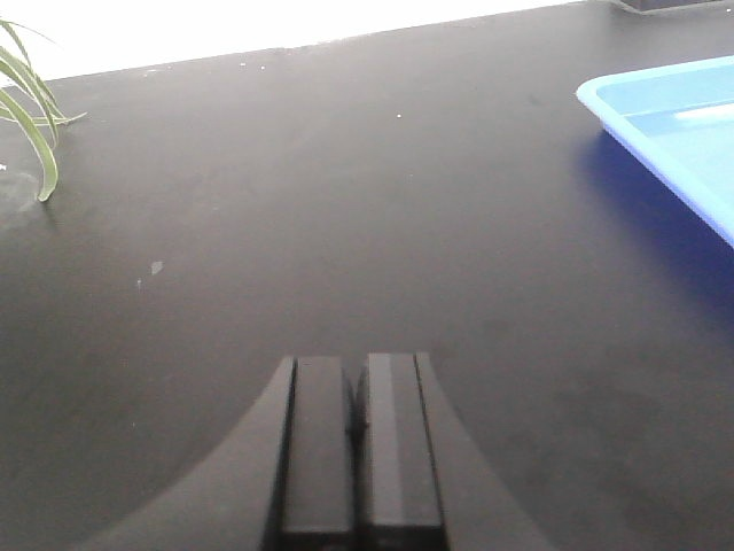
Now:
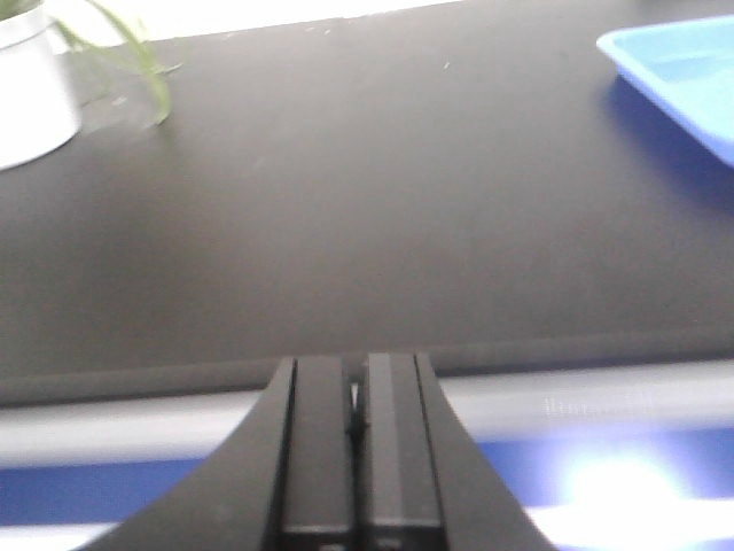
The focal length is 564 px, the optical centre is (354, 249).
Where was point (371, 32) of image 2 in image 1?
[310, 69]
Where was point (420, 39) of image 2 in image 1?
[367, 79]
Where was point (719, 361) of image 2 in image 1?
out of view
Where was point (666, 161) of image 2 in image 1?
[684, 266]
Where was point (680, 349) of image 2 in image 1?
out of view
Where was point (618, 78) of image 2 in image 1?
[603, 134]
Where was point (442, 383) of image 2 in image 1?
out of view
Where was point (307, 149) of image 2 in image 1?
[225, 242]
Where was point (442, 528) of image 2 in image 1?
on the gripper
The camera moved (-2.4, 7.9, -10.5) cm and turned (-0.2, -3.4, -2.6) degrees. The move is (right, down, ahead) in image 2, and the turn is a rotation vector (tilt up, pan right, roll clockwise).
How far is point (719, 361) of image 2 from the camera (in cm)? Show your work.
Same point in image 1: out of view, so can't triangulate
Depth ≈ 27.2 cm
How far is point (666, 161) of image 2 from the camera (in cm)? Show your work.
Same point in image 1: (684, 266)
Lens distortion: small
Without the rotation = (684, 266) rotated by (0.2, 3.4, 2.6) degrees = (729, 281)
Parallax in y = 281 − 161 = 120 px
Pixels from centre = 281 − 249 = 32 px
Depth = (focal length × move down − pixels from centre × move ahead) ÷ parallax = (564 × 7.9 − 32 × (-10.5)) ÷ 120 = (4455.6 − (-336)) ÷ 120 = 4791.6 ÷ 120 = 39.9 cm
